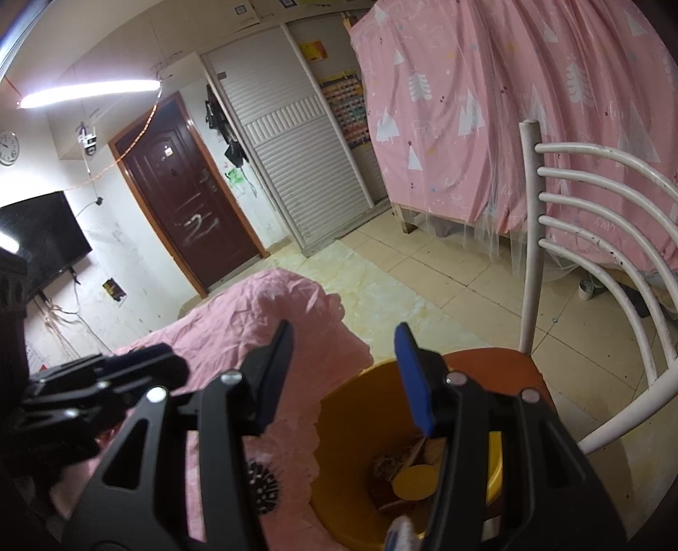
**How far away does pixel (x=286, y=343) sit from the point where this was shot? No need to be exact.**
0.11 metres.

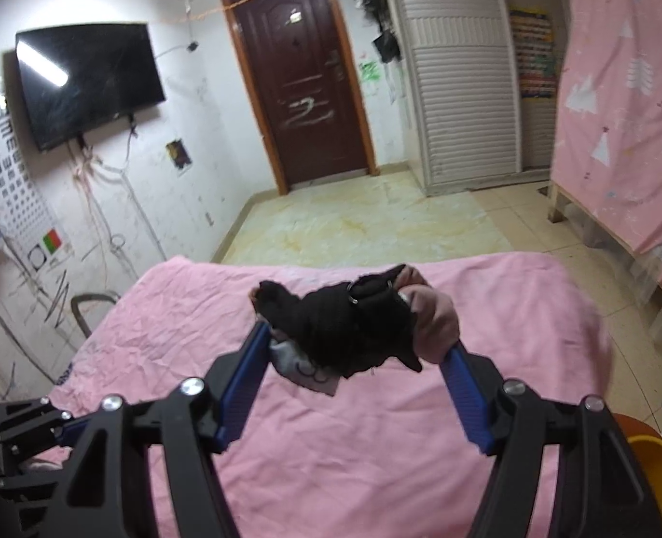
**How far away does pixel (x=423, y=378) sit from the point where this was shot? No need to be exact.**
0.19 metres.

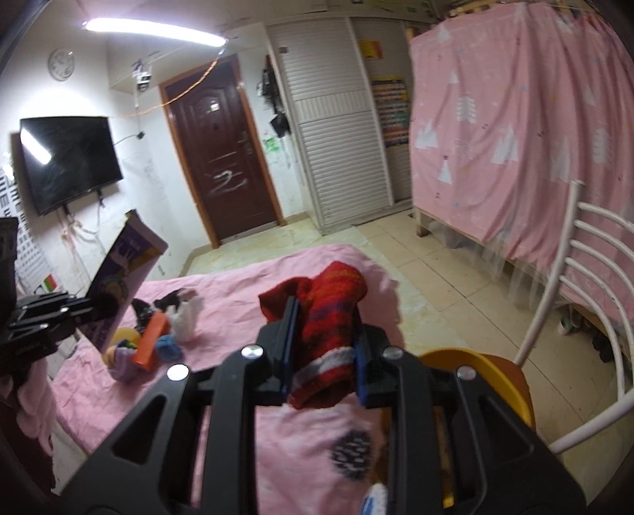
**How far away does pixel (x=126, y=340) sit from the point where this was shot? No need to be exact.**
0.24 metres.

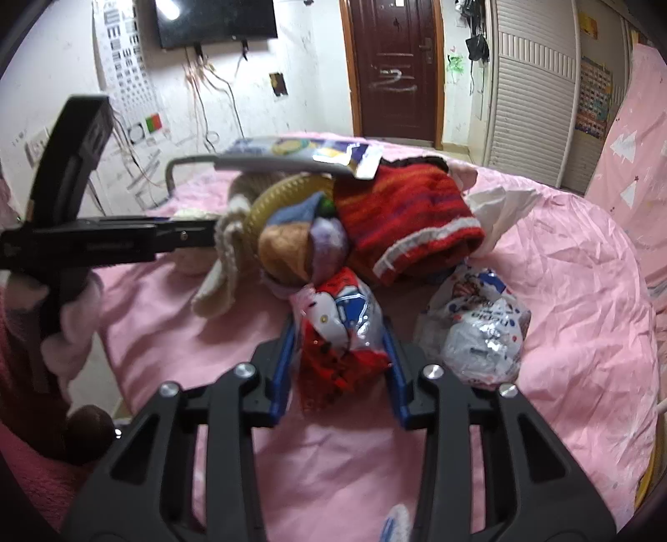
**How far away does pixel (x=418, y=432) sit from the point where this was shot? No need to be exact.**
0.09 metres.

